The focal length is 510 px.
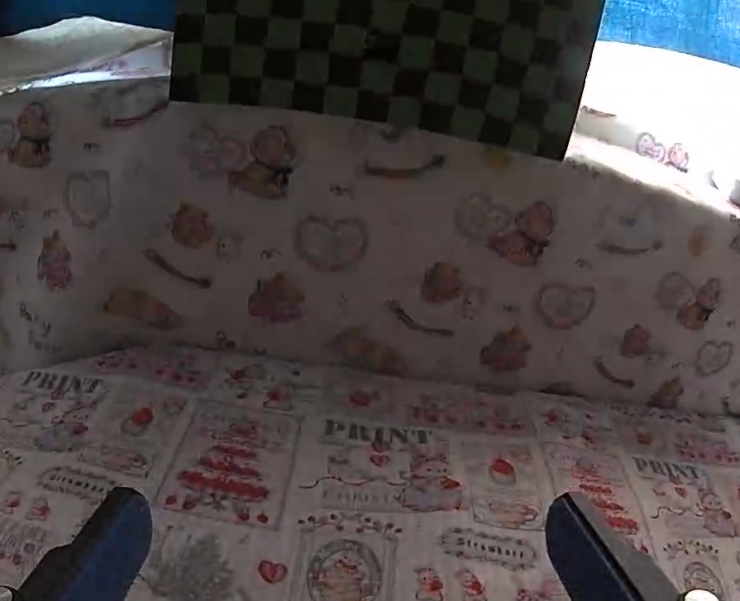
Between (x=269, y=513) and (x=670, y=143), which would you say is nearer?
(x=269, y=513)

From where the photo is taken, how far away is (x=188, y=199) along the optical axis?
0.769 feet

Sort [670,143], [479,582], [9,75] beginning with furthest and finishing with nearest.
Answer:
1. [670,143]
2. [9,75]
3. [479,582]

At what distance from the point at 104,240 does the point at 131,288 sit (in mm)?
31

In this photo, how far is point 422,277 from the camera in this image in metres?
0.260

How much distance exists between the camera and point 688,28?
0.290m

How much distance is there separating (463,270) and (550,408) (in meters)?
0.098

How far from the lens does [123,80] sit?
21.3 centimetres

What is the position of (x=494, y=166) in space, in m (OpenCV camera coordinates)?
(0.059, -0.064, 0.230)

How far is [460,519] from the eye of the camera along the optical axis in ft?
0.639

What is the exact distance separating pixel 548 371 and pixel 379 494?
0.458 feet

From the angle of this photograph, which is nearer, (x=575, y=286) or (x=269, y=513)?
(x=269, y=513)

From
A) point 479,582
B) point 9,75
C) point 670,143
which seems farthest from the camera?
point 670,143

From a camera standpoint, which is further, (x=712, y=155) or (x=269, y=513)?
(x=712, y=155)

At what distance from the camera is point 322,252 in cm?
25.0

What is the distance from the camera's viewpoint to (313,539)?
179mm

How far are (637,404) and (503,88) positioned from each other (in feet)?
0.744

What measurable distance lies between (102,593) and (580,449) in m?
0.242

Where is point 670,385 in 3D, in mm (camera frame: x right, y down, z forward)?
(205, 52, 298)

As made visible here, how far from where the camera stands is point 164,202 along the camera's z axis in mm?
234

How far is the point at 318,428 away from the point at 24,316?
0.192m

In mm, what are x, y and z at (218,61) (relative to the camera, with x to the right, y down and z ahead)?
(-60, -99, 185)

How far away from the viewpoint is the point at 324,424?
0.243m
